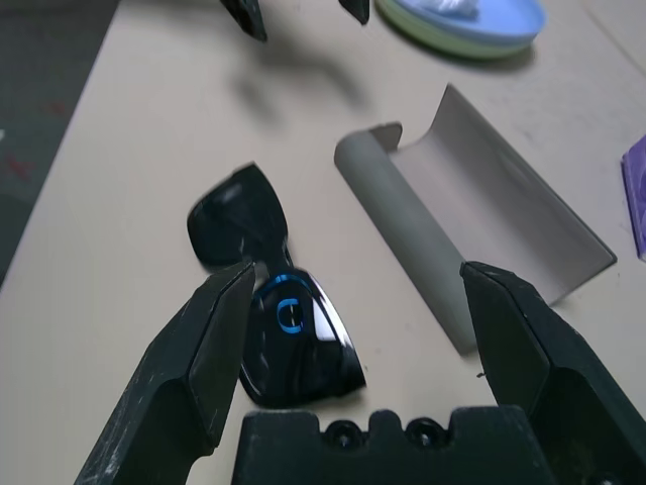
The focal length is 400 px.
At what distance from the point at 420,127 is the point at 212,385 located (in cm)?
28.5

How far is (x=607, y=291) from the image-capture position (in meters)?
0.262

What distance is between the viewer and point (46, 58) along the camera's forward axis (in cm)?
141.4

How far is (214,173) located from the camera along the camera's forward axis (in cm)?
24.4

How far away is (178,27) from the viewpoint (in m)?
0.322

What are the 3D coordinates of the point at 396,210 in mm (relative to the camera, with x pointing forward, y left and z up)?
(238, -46, 18)

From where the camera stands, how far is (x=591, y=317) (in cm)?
24.7

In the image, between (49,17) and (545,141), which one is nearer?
(545,141)

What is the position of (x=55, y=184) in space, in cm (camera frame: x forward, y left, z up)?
(21.3, 14.2, 3.0)

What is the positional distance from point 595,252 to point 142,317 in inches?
9.41

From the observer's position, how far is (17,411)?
0.152 metres

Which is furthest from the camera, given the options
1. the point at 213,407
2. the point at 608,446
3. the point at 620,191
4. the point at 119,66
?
the point at 620,191

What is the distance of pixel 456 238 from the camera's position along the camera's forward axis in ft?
0.846

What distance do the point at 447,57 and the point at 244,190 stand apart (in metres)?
0.293

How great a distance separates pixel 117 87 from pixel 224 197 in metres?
0.127

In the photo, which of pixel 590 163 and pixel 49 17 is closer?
pixel 590 163

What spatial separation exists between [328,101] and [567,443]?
282mm

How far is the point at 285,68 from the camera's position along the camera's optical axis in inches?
12.76

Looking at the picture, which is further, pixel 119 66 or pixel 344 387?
pixel 119 66

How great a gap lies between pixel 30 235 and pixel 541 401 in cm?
22.1

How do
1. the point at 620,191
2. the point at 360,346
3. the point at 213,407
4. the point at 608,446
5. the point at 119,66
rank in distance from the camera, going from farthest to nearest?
the point at 620,191 → the point at 119,66 → the point at 360,346 → the point at 213,407 → the point at 608,446

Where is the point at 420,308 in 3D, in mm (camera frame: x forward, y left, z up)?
(222, -57, -38)

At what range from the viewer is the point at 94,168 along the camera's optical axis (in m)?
0.225
